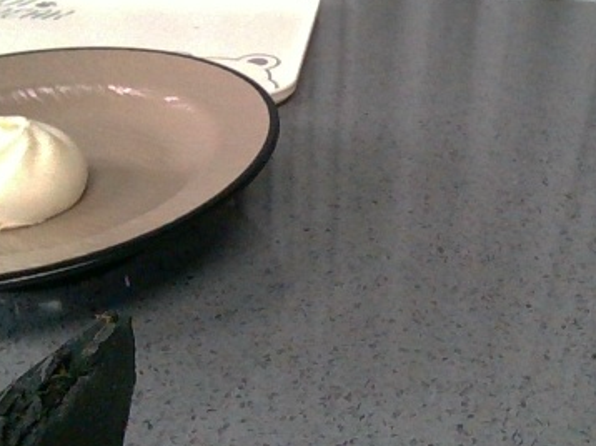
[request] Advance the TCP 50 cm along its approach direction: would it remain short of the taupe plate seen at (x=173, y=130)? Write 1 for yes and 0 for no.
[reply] 0
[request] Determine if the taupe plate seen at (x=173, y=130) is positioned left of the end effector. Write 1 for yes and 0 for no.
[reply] 1
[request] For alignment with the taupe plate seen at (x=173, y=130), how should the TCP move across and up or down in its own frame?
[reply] 9.4 cm to the left and 8.1 cm down
